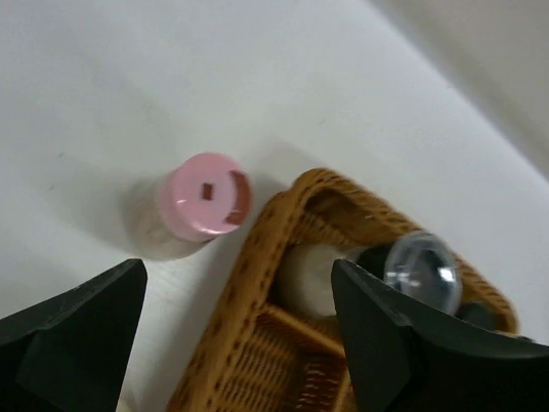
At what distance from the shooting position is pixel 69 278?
267mm

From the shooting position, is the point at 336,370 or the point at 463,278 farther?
the point at 463,278

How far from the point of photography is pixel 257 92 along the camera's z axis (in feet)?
1.221

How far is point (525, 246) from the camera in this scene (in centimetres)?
54.2

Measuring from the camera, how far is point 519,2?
438mm

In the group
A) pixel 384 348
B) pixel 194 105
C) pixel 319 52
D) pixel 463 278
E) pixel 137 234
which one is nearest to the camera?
pixel 384 348

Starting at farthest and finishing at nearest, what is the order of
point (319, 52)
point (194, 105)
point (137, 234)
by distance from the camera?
point (319, 52) → point (194, 105) → point (137, 234)

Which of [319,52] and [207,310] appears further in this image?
[319,52]

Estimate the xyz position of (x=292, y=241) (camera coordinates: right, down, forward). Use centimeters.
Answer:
(1.5, 3.1, 35.3)

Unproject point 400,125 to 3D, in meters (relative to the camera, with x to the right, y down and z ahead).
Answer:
(0.141, -0.090, 0.460)

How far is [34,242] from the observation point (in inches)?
10.26

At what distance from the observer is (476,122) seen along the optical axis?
53.3cm

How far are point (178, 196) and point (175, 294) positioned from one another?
0.398 feet

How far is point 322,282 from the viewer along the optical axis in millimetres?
293

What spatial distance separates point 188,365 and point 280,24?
0.324m

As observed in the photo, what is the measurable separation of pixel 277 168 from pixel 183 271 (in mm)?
127

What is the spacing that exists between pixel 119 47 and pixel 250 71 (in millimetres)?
116

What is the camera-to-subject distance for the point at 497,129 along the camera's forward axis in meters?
0.555

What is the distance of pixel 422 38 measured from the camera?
1.650 ft

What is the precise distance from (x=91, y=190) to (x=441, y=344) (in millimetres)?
273

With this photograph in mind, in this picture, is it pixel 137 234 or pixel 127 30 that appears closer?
pixel 137 234

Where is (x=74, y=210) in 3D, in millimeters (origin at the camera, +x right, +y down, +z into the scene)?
(-144, 3, 277)

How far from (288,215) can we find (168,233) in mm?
92
